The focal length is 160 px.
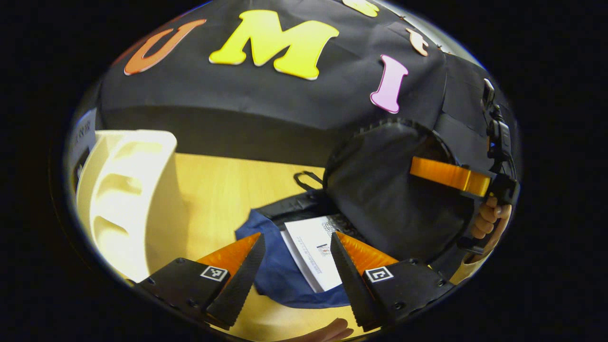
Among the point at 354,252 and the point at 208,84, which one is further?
the point at 208,84

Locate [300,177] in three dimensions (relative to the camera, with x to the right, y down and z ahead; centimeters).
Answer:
(-0.3, 1.0, 51.6)

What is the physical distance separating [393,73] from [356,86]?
0.635ft

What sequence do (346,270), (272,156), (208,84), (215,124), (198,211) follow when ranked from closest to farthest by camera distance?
(346,270) → (198,211) → (208,84) → (215,124) → (272,156)

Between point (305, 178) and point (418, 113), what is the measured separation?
1.912 feet

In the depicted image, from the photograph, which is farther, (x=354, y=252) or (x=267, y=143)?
(x=267, y=143)

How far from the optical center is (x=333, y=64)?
368mm

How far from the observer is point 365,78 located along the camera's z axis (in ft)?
1.35

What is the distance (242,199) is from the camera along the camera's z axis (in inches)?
13.59

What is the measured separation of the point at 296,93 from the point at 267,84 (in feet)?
0.32

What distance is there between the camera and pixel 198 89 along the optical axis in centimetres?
29.4

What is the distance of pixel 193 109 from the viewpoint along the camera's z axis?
0.33 metres

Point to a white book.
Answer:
(313, 247)

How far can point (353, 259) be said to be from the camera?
0.298ft

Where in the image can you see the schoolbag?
(289, 280)

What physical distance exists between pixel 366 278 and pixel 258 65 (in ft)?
1.70

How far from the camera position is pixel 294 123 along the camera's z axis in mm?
477

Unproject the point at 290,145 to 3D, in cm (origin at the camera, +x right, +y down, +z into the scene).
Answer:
(-3.8, -12.0, 53.1)

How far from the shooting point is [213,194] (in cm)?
32.1
